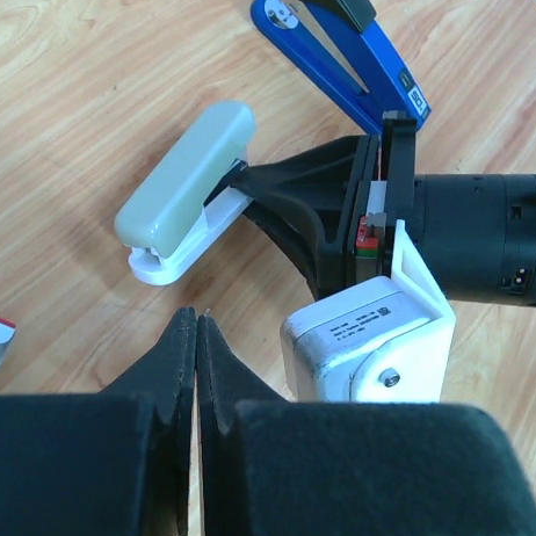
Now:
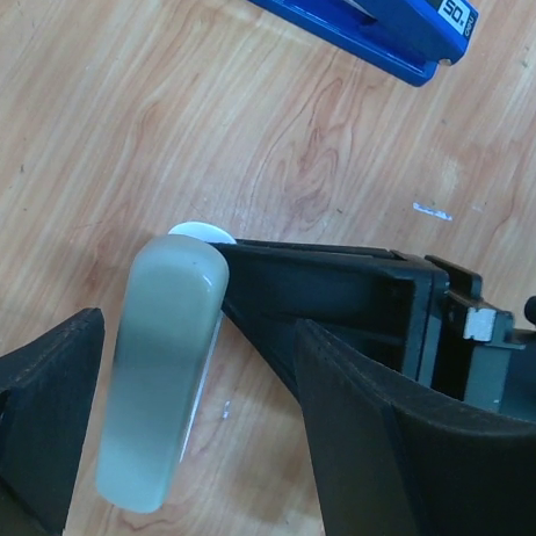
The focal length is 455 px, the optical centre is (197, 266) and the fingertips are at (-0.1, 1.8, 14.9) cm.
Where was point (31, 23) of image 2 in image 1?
[152, 13]
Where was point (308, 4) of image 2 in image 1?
[326, 71]
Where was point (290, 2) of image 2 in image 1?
[316, 67]
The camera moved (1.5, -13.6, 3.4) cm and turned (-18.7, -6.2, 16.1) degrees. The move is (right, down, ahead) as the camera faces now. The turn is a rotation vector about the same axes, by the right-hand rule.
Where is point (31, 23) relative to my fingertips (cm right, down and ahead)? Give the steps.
Same point in image 1: (152, 13)
Lens distortion: small
Corrected for the turn = (152, 13) rotated by (18.7, 6.2, -16.1) degrees = (84, -201)
Shift in y = -201 - 23 = -224 px
Pixels from centre = -201 - 266 = -467 px
Depth = (focal length * move down - pixels from centre * move ahead) / shift = (455 * (-13.6) - (-467) * 3.4) / (-224) = (-6188 - (-1587.8)) / (-224) = -4600.2 / (-224) = 20.5 cm
Right of the camera ~ -7.6 cm
Down from the camera ~ -11.1 cm
Offset = (right, down, depth) - fingertips = (-7.6, -11.1, 20.5) - (-0.1, 1.8, 14.9) = (-7.5, -12.9, 5.6) cm
Between the fingers? no
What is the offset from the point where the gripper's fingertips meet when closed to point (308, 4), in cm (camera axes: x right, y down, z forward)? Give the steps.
Same point in image 1: (326, 71)
Lens distortion: small
Corrected for the turn = (326, 71) rotated by (18.7, 6.2, -16.1) degrees = (319, -202)
Shift in y = -202 - 4 = -206 px
Pixels from centre = -202 - 266 = -468 px
Depth = (focal length * move down - pixels from centre * move ahead) / shift = (455 * (-13.6) - (-468) * 3.4) / (-206) = (-6188 - (-1591.2)) / (-206) = -4596.8 / (-206) = 22.3 cm
Right of the camera ~ 5.5 cm
Down from the camera ~ -13.0 cm
Offset = (right, down, depth) - fingertips = (5.5, -13.0, 22.3) - (-0.1, 1.8, 14.9) = (5.6, -14.8, 7.4) cm
Between the fingers? no
